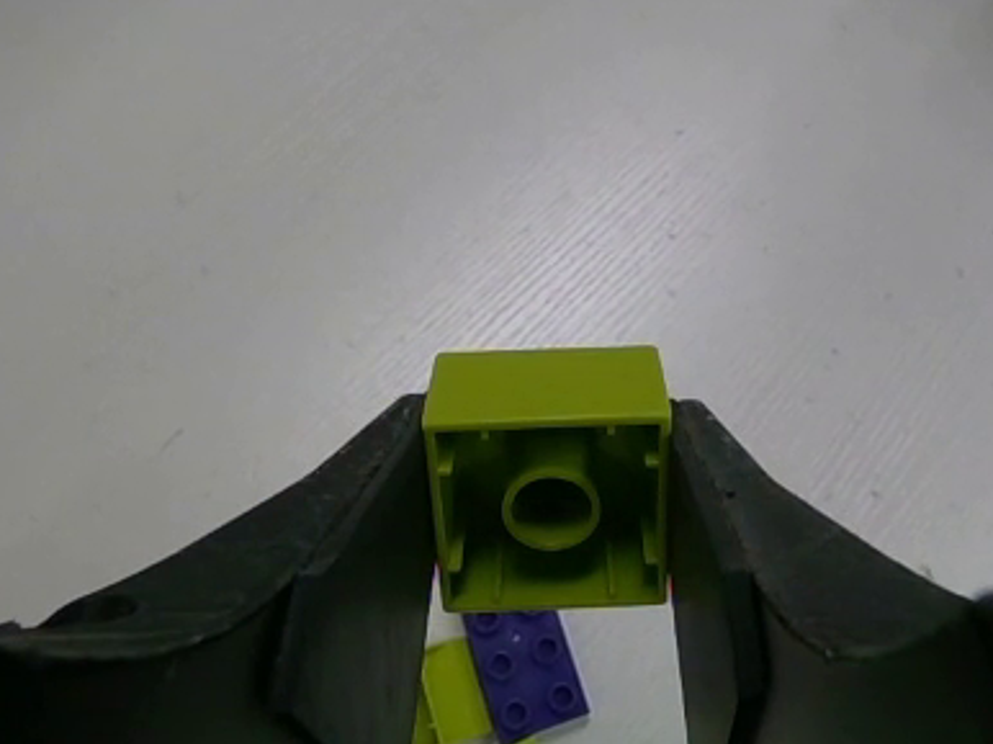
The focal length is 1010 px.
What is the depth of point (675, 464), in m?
0.124
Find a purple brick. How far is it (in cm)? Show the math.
Location: (520, 650)
Edge pixels: (481, 682), (569, 653)
Size in the image = √((569 − 481)² + (682 − 653)²) = 93 px
Actual size ≈ 3.0 cm
Depth = focal length × actual size / size in the image = 1010 × 3.0 / 93 = 32.6 cm
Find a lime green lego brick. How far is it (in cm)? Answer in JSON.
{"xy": [454, 714], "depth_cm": 31.5}
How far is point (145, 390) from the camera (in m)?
0.368
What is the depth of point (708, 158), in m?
0.427
